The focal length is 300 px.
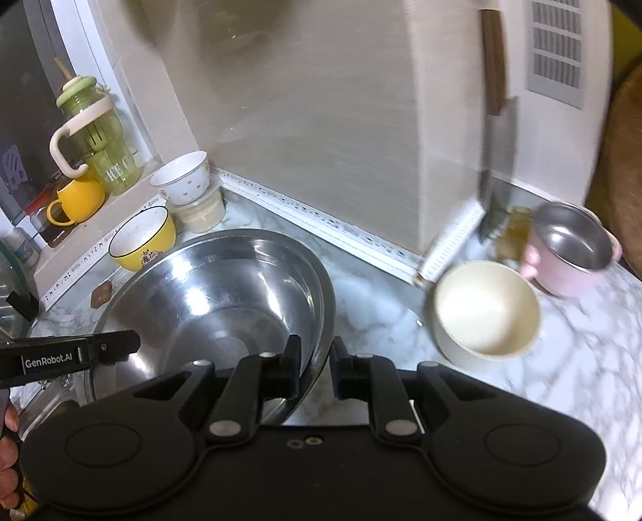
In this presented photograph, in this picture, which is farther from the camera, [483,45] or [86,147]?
[86,147]

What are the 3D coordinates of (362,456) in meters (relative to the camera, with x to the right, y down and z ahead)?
(0.009, 0.035, 0.049)

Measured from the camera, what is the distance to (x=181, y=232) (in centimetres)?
53.9

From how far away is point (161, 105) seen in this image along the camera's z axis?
0.446 metres

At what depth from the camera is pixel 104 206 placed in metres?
0.466

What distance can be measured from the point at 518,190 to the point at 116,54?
0.706 meters

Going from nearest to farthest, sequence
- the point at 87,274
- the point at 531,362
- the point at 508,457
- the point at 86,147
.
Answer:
the point at 508,457, the point at 531,362, the point at 86,147, the point at 87,274

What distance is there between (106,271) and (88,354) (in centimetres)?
46.4

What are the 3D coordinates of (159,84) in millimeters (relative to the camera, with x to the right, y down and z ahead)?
(-286, -349, 420)

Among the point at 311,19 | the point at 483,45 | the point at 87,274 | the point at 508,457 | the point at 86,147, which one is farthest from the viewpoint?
the point at 87,274

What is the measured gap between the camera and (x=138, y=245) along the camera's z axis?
513 millimetres

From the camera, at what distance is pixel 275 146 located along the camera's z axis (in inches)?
13.59

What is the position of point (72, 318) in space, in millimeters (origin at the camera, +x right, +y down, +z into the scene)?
(-494, 94, 457)

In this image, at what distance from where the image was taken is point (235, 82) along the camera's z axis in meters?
0.305

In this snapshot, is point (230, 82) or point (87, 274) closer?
point (230, 82)

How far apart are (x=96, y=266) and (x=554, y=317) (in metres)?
0.756

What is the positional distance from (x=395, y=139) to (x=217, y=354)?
210 mm

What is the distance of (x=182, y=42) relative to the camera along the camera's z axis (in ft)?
1.027

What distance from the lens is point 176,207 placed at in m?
0.475

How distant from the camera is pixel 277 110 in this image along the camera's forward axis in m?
0.291

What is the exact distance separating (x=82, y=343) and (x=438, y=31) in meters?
0.317

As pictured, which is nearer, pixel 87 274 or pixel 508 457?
pixel 508 457

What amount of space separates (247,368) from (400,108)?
0.198 metres
